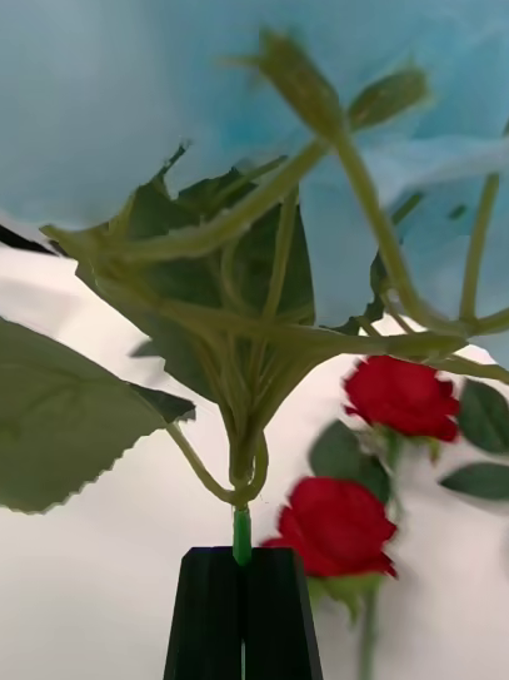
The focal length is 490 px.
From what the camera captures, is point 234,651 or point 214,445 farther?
point 214,445

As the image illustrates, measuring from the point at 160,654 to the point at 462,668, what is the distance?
0.670 feet

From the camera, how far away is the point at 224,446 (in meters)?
0.470

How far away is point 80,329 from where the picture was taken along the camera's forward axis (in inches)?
26.65

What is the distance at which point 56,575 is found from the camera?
434mm

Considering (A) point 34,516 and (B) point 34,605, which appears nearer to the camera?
(B) point 34,605

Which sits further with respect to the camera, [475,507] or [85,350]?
[85,350]

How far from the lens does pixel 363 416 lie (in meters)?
0.405

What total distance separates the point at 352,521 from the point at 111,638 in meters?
0.218

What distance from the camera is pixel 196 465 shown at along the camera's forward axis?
0.464 m

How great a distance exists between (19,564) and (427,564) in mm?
358

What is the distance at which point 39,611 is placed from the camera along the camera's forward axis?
416mm

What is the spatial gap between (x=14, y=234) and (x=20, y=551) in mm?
925

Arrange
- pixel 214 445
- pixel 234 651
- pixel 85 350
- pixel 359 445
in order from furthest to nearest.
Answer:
1. pixel 85 350
2. pixel 214 445
3. pixel 359 445
4. pixel 234 651

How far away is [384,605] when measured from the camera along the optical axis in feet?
1.119

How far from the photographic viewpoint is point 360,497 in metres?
0.328

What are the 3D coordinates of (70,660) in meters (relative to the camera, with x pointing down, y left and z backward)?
(0.247, 0.142, -0.382)

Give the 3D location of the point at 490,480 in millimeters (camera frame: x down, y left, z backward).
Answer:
(101, -171, -366)

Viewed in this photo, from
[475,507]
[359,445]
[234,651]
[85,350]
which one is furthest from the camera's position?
[85,350]

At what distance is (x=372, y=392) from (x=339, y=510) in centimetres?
10.3

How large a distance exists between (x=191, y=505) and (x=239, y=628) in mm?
382

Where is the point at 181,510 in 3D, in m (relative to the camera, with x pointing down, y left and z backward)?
(0.150, 0.064, -0.438)

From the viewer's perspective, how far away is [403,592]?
0.343m
